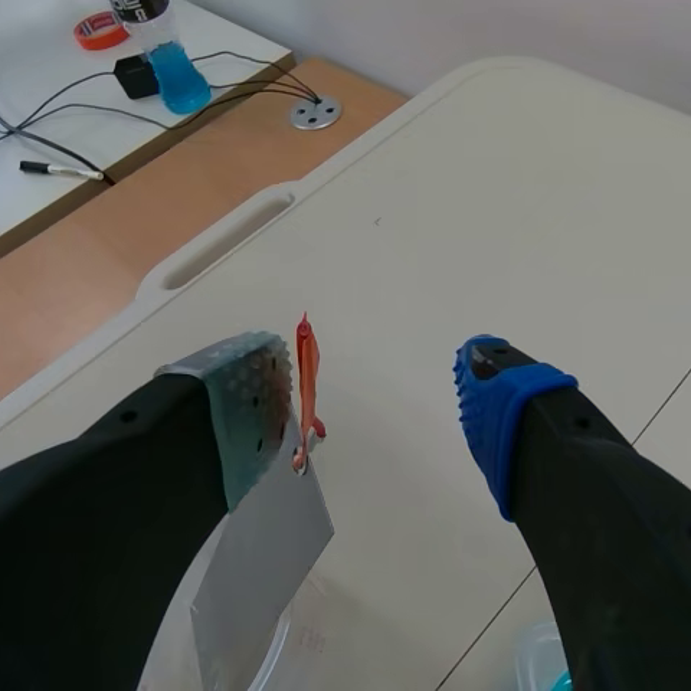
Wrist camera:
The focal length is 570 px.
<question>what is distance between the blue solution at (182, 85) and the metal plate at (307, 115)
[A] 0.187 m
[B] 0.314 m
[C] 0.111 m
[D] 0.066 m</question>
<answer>A</answer>
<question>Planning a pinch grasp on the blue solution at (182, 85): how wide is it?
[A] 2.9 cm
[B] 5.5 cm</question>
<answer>B</answer>
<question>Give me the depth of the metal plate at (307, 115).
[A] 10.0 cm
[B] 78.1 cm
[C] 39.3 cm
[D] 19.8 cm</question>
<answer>B</answer>
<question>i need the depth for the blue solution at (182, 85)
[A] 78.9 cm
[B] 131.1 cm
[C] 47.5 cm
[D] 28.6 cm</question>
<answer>A</answer>
